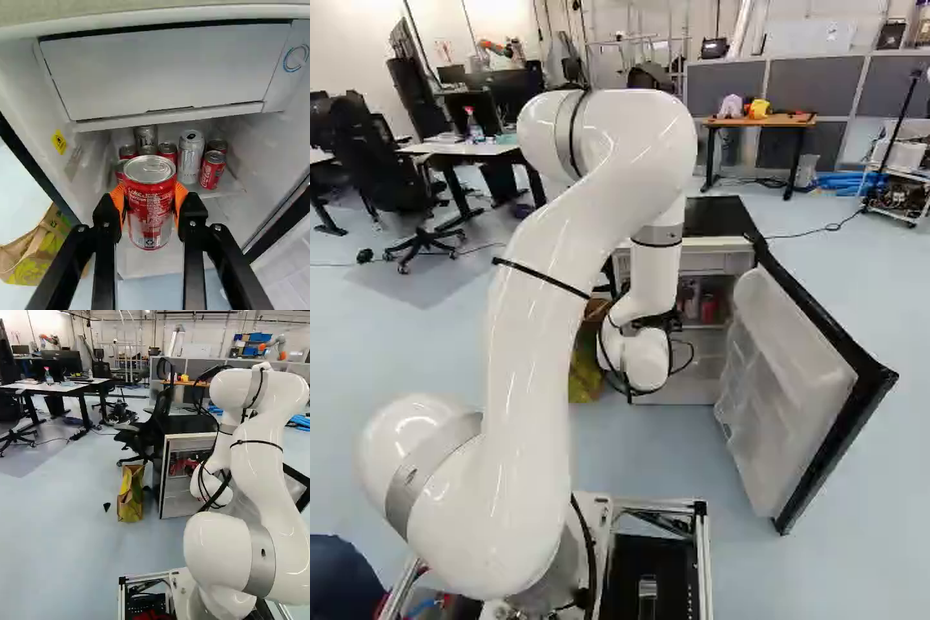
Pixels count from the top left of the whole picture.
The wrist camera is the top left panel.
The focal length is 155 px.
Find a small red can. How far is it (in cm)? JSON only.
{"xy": [149, 219], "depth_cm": 16.2}
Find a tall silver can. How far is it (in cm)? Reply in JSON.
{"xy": [190, 157], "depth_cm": 39.6}
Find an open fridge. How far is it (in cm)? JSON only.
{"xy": [170, 71], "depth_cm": 21.5}
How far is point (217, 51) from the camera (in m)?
0.205
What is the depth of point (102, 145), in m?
0.442
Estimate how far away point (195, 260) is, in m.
0.100
